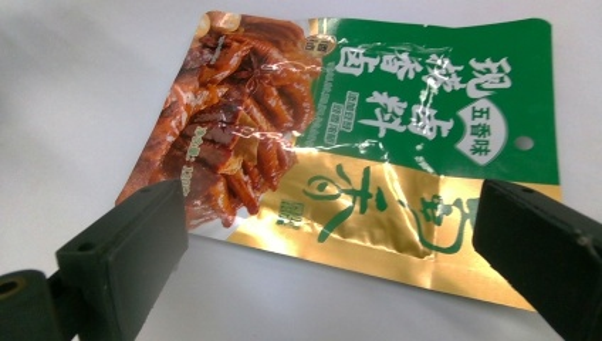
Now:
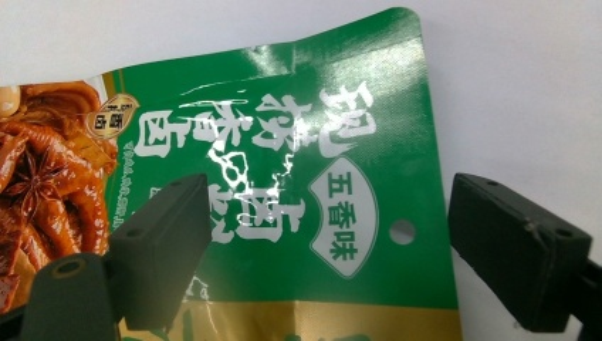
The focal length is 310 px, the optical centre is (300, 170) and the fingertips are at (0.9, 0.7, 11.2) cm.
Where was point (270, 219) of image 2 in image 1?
[429, 126]
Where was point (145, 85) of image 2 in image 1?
[343, 31]
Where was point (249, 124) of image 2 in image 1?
[420, 68]
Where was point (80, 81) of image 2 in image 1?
[288, 21]
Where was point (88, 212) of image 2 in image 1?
[297, 98]
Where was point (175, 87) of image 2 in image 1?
[366, 36]
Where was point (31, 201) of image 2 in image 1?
[253, 84]
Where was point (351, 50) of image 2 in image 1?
[497, 39]
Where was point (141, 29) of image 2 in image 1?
out of view
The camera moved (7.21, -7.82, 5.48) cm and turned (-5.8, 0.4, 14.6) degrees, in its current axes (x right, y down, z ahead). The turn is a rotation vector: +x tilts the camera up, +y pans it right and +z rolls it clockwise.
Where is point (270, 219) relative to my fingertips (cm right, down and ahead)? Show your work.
Match in image 1: (429, 126)
Lens distortion: small
With the camera's turn undone = (429, 126) rotated by (5.8, -0.4, -14.6) degrees = (410, 62)
Parallax in y = 62 - 219 = -157 px
Pixels from centre = 62 - 170 = -108 px
Depth = (focal length * move down - pixels from centre * move ahead) / parallax = (310 * (-7.82) - (-108) * 5.48) / (-157) = (-2424.2 - (-591.84)) / (-157) = -1832.36 / (-157) = 11.7 cm
Right of the camera = (x - centre x) * depth / focal length = (270 - 300) * 11.7 / 310 = -1.1 cm
Down from the camera = (y - centre y) * depth / focal length = (219 - 170) * 11.7 / 310 = 1.8 cm
Offset = (right, down, depth) - fingertips = (-1.1, 1.8, 11.7) - (0.9, 0.7, 11.2) = (-2.0, 1.1, 0.5) cm
If I closed now, would that point be between the fingertips? maybe
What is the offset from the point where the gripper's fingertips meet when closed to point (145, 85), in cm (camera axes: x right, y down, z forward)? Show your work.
Match in image 1: (343, 31)
Lens distortion: small
With the camera's turn undone = (343, 31) rotated by (5.8, -0.4, -14.6) degrees = (301, -15)
Parallax in x = 301 - 145 = 156 px
Pixels from centre = 301 - 300 = 1 px
Depth = (focal length * move right - pixels from centre * move ahead) / parallax = (310 * 7.21 - 1 * 5.48) / 156 = (2235.1 - 5.48) / 156 = 2229.62 / 156 = 14.3 cm
Right of the camera = (x - centre x) * depth / focal length = (145 - 300) * 14.3 / 310 = -7.2 cm
Down from the camera = (y - centre y) * depth / focal length = (85 - 170) * 14.3 / 310 = -3.9 cm
Offset = (right, down, depth) - fingertips = (-7.2, -3.9, 14.3) - (0.9, 0.7, 11.2) = (-8.1, -4.6, 3.1) cm
If I closed now, would that point be between the fingertips? no
